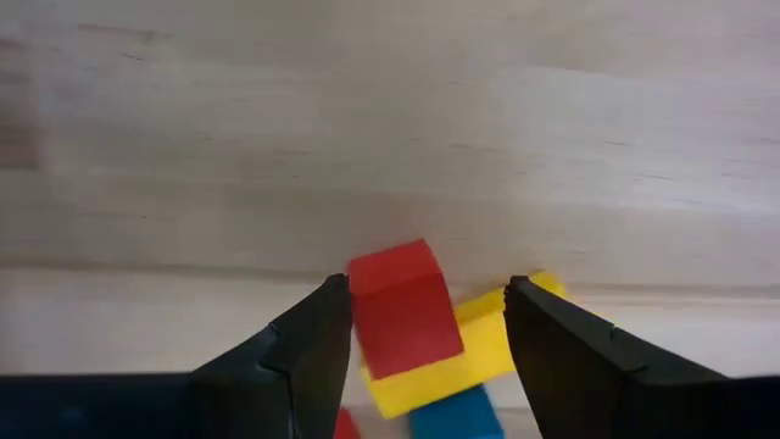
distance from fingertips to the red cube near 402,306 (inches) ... 0.4
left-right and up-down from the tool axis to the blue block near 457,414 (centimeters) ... right by 1.3, down by 5.6
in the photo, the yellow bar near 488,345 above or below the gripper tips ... below
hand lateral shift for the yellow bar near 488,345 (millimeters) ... right by 23
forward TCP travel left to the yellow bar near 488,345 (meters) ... 0.018
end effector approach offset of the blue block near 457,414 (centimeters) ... 1.2
